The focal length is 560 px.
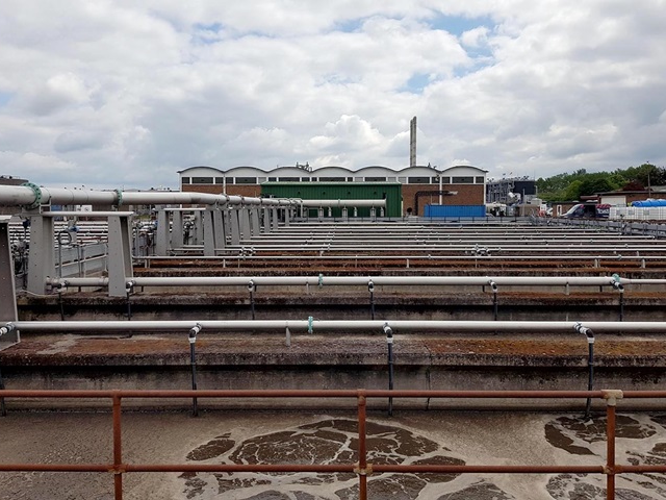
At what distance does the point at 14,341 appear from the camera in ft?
22.7

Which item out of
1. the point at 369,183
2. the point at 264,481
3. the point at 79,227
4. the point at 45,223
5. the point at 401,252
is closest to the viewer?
the point at 264,481

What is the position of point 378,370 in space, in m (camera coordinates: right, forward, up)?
(0.52, 6.42, -1.39)

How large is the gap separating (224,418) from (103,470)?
2.46m

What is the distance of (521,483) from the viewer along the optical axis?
4607mm

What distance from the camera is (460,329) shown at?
7.00 meters

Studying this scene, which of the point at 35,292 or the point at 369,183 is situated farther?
the point at 369,183

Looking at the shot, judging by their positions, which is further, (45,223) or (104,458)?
(45,223)

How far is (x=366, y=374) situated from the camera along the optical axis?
6.44 metres

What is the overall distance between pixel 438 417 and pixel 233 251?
12139 mm

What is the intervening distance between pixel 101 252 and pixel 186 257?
3.08m

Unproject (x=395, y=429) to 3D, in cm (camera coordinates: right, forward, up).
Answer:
(64, 569, -184)

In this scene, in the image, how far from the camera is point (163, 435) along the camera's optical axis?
5.59 meters

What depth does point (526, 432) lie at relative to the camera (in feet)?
18.4

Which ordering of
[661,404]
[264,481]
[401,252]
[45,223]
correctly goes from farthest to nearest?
[401,252]
[45,223]
[661,404]
[264,481]

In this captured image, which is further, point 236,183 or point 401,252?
point 236,183

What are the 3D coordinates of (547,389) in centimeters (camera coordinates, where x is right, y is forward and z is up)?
(246, 634, -159)

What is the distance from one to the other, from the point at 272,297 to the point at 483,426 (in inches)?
188

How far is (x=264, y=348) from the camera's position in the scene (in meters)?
6.72

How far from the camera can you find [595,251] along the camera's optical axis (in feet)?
56.9

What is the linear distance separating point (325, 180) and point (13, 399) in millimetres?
49757

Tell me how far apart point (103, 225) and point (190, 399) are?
28.7 meters

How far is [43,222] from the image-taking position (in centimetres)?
876
